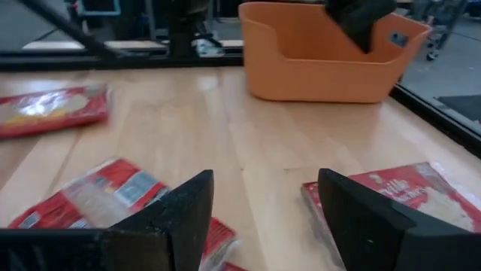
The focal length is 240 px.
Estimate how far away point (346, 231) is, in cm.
8.2
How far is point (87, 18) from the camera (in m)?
2.076
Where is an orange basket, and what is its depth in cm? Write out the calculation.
Pixel: (308, 66)
Endpoints: (243, 50), (413, 56)
Span in the image = √((413 - 243)² + (56 - 50)²) = 170 px
Actual span ≈ 24.4 cm
Distance = focal length · actual span / span in the image = 240 · 24.4 / 170 = 34.4 cm
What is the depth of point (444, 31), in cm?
314.4
